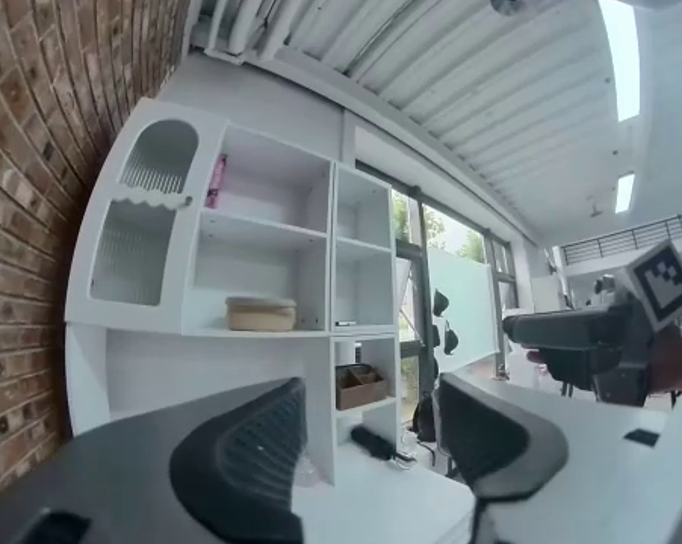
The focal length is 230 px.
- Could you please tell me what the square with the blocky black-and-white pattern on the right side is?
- It appears to be a fiducial marker, the kind used for visual tracking.
- Can you tell how far the point at (179, 272) is from the camera (cm)? Return JSON.
- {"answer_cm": 50.1}
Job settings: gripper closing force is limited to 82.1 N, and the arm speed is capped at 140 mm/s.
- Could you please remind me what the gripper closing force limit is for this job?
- The gripper closing force is limited to 82.1 N.
- Which of the point at (263, 315) or the point at (486, 86) is the shorter distance from the camera? Return JSON.
- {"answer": "point at (263, 315)"}
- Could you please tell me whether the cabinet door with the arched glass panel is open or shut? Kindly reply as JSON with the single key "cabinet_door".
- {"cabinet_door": "shut"}
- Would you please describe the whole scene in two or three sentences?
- A white shelving unit stands beside a brick wall in a bright indoor room, holding a few items such as a beige rounded container and a brown divided box. Two dark gripper fingers reach in from the bottom of the view, above a white surface. Windows with greenery outside are visible further back, beneath a ribbed white ceiling with bright lights.
- depth from camera for the point at (409, 366)
Give it in cm. Return JSON.
- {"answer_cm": 173.8}
